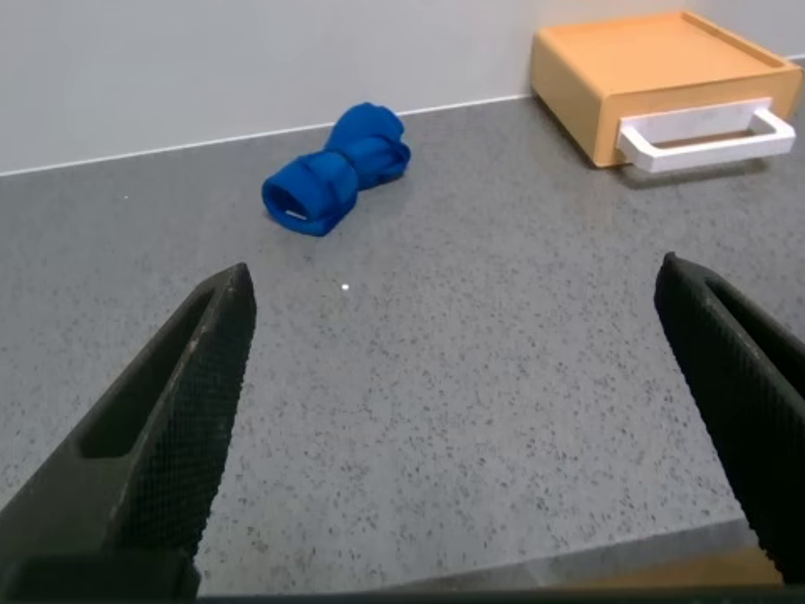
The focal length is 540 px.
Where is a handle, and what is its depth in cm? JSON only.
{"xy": [727, 118], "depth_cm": 51.7}
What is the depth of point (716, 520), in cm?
27.9
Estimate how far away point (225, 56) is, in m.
0.62
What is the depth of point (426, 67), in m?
0.66
